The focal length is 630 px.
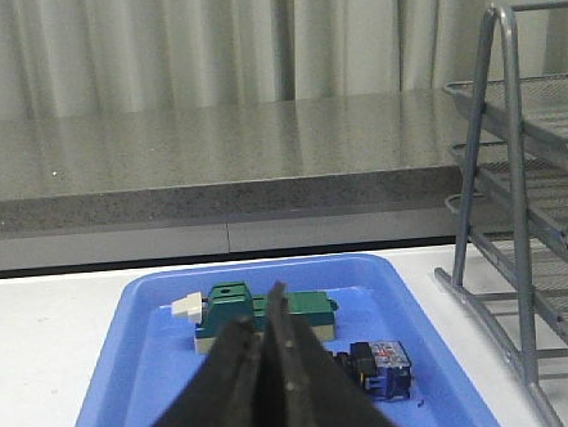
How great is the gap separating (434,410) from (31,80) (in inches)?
42.95

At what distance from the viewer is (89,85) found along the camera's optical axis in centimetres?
125.2

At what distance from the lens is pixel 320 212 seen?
0.72 m

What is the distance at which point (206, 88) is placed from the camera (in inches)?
48.30

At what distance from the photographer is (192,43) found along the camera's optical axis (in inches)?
47.55

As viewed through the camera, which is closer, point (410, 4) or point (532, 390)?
point (532, 390)

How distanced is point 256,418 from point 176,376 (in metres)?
0.42

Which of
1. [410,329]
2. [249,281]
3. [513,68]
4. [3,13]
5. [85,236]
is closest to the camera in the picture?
[513,68]

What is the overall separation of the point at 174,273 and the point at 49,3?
781 millimetres

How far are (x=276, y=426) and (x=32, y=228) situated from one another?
26.57 inches

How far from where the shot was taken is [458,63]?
1.29 m

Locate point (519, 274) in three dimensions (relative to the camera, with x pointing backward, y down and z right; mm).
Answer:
(-440, 42, 161)

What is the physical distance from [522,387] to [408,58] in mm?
903

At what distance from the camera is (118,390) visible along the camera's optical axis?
466mm

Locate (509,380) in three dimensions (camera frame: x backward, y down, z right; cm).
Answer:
(-48.2, 12.5, 16.9)

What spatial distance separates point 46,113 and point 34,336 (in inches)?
30.90

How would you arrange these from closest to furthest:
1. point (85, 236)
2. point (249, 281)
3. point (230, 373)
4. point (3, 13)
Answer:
point (230, 373) → point (249, 281) → point (85, 236) → point (3, 13)

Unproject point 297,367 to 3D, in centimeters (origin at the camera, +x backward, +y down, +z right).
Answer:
(-9.5, 2.3, 0.2)

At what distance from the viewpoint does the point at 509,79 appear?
16.69 inches

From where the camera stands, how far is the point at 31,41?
1216 mm

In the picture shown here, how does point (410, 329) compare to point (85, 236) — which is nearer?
point (410, 329)

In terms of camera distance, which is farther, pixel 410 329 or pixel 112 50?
pixel 112 50

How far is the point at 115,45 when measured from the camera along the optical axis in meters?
1.21
